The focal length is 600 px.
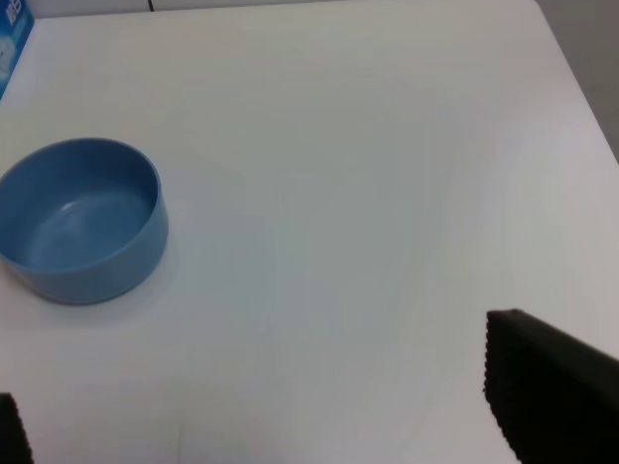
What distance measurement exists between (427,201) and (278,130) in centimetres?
14.7

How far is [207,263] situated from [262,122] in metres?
0.159

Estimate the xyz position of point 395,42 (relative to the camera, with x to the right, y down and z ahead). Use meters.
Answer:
(0.085, -0.189, 0.604)

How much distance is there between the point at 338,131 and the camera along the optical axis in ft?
1.719

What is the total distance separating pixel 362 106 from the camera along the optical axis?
544 millimetres

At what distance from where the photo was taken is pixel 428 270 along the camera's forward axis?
0.427 m

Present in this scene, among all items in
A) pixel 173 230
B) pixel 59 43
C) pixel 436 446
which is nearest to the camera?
pixel 436 446

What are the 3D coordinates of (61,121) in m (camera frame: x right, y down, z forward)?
(-0.210, -0.094, 0.518)

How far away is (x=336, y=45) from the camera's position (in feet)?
1.986

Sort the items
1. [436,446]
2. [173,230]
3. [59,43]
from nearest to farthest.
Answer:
[436,446] → [173,230] → [59,43]

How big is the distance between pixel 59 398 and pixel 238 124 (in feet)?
0.882

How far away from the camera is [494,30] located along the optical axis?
615mm

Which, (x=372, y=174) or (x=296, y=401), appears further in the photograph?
(x=372, y=174)

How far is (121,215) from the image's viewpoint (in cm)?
45.3

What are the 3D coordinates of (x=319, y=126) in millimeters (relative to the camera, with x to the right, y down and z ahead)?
(9, -93, 529)

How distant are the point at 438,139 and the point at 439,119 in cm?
2.6

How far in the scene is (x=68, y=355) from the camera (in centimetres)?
38.3

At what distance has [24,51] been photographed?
57.1 centimetres

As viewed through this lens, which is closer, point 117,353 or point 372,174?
point 117,353

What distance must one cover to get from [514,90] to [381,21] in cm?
16.0

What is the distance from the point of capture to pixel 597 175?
486 millimetres

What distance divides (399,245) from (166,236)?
6.63 inches
